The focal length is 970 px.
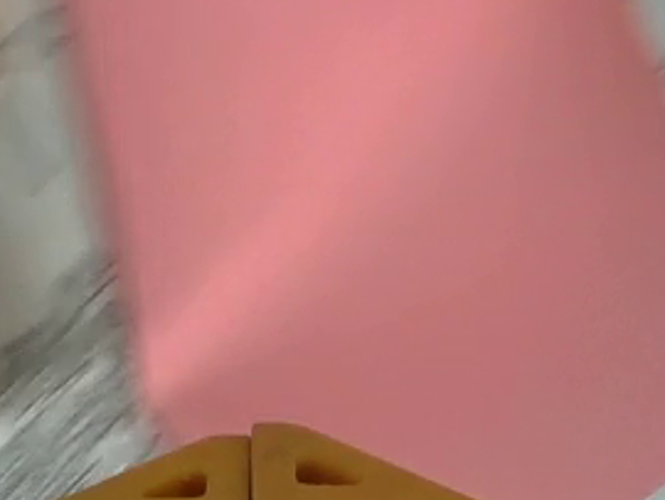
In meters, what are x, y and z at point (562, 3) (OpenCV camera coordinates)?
(0.035, -0.038, 0.148)

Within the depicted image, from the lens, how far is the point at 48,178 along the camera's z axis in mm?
97

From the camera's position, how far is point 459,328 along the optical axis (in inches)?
5.76

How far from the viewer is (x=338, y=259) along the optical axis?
0.131m

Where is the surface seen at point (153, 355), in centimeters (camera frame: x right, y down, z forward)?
(-2.1, 1.2, 11.6)

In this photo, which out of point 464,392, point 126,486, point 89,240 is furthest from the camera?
point 464,392

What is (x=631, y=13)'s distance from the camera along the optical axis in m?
0.161

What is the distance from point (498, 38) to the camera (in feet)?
0.462

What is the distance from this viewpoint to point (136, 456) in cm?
12.0

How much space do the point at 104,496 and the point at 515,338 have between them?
8.4 cm

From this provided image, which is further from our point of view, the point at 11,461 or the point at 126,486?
the point at 11,461

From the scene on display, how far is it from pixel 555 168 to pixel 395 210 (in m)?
0.033

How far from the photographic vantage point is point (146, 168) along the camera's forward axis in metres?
0.106

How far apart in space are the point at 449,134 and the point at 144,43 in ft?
0.177

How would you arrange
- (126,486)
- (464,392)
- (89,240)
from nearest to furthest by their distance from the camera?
1. (126,486)
2. (89,240)
3. (464,392)

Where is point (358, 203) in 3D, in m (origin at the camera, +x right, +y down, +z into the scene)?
(0.003, -0.006, 0.131)

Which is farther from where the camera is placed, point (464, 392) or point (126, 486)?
point (464, 392)

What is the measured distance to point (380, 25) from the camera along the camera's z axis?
12.3 centimetres

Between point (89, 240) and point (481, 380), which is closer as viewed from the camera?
point (89, 240)

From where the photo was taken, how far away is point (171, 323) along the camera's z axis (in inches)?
4.57

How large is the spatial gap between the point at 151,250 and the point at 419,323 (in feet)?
0.160

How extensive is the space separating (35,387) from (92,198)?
2.2 centimetres
